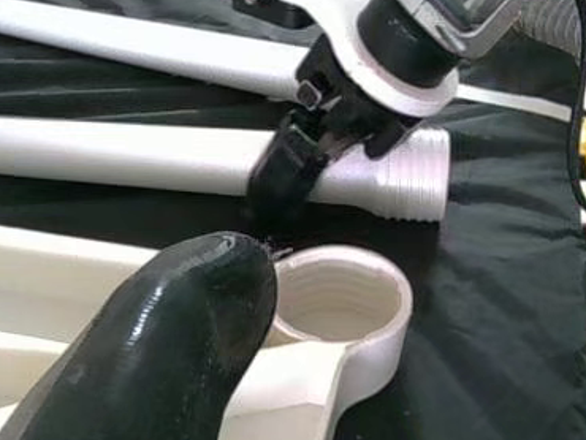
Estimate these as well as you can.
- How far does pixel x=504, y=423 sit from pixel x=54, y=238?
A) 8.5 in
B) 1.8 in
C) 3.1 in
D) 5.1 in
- A)
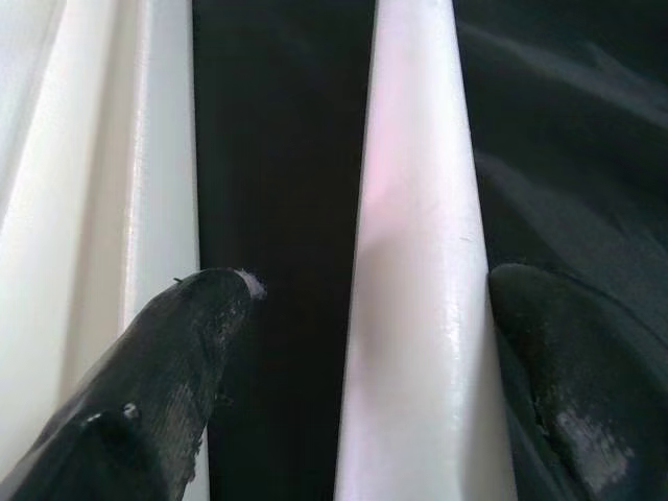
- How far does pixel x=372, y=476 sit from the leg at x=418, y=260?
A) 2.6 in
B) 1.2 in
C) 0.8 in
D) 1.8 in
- D)
